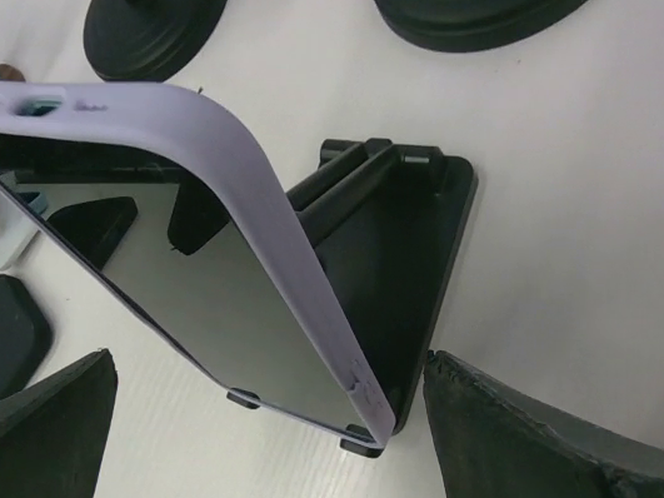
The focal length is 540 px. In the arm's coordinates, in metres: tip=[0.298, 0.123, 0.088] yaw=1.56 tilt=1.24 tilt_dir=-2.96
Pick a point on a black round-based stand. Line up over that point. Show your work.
Black round-based stand: pixel (145, 33)
Where the gripper would land: (267, 361)
Offset right in the picture ≈ -0.123 m
Offset up in the picture ≈ 0.224 m
Picture right, in the arm's axes = (cos(yaw), sin(yaw)) = (cos(1.56), sin(1.56)) = (0.011, 1.000)
Picture up, in the arm's axes = (-sin(yaw), cos(yaw)) = (-1.000, 0.011)
Move = offset right × picture right + offset up × picture up = -0.123 × (0.011, 1.000) + 0.224 × (-1.000, 0.011) = (-0.225, -0.121) m
Target = tip + move = (0.298, 0.123) + (-0.225, -0.121) = (0.073, 0.002) m
Distance to move = √((-0.225)² + (-0.121)²) = 0.255 m
Lined up to begin with (within 0.02 m)? 0.255 ≥ 0.02, so no
